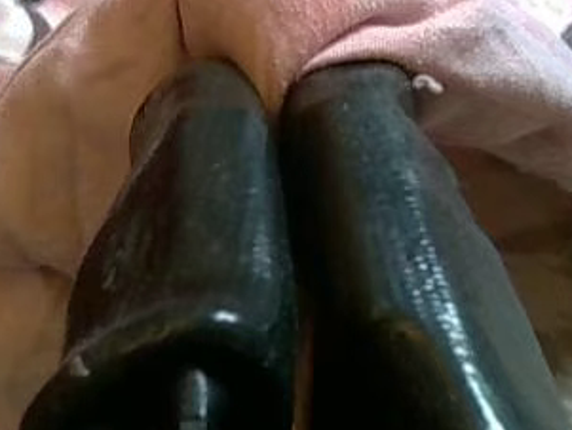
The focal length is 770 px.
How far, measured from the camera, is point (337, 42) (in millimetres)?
84

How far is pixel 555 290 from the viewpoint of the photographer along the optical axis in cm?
34.8

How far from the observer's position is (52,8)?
1.276 feet

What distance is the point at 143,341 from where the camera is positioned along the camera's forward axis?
0.069 meters

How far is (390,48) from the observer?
86 mm

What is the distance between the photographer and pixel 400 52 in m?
0.086

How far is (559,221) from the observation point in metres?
0.359
